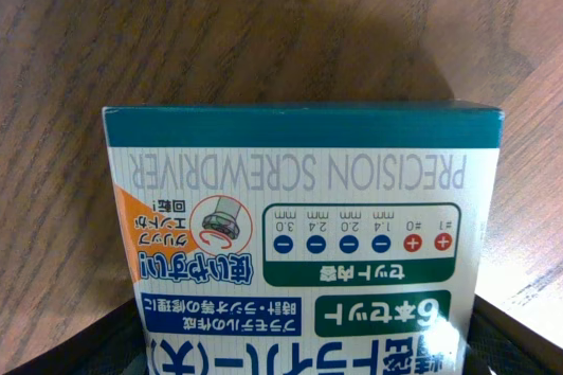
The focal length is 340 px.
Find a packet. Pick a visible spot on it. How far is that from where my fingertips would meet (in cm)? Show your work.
Where the fingertips would meet: at (297, 311), depth ≈ 9.5 cm
Packet: at (303, 209), depth ≈ 6.2 cm
Ahead = object depth - fingertip depth = 6.2 - 9.5 = -3.3 cm
Right of the fingertips ≈ 0.1 cm
Down from the fingertips ≈ -3.0 cm
Distance = √(ahead² + right² + down²) = √((-3.3)² + 0.1² + (-3.0)²) = 4.5 cm
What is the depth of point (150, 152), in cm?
6.0
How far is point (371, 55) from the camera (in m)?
0.077
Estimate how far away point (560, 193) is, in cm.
8.5
